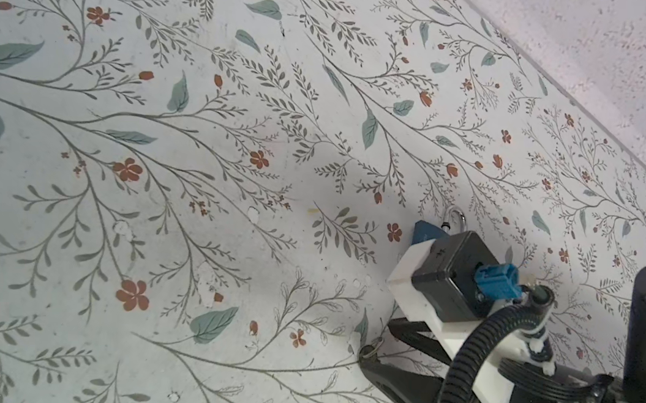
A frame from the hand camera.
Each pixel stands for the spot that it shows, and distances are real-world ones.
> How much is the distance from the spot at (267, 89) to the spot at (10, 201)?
About 0.188 m.
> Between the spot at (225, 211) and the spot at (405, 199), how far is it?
About 0.163 m.
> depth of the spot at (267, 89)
About 0.344 m.
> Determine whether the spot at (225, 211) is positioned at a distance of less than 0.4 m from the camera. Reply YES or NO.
YES.
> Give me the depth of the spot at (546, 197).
About 0.473 m.
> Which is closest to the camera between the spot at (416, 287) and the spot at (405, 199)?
The spot at (416, 287).
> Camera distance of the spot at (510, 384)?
About 0.218 m.
